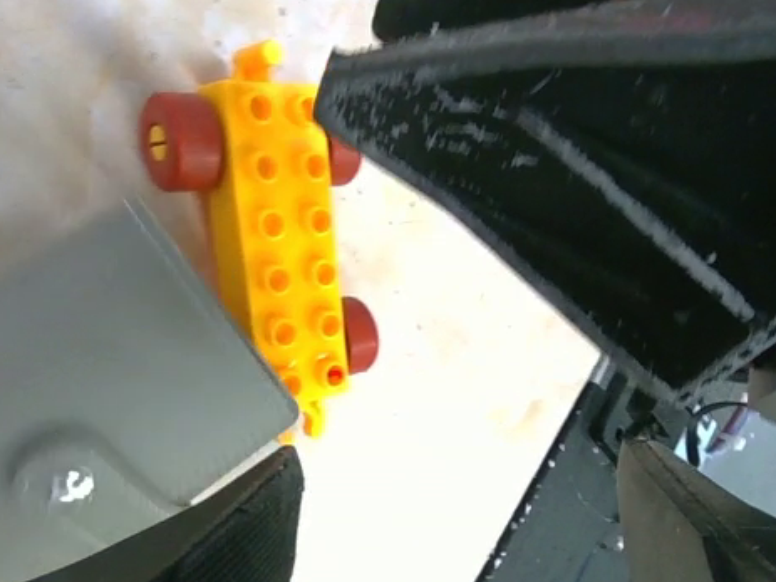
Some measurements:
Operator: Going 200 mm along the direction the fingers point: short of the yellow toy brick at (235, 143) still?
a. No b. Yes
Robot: a. No
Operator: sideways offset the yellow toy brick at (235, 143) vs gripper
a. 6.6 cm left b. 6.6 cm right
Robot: a. 6.6 cm left
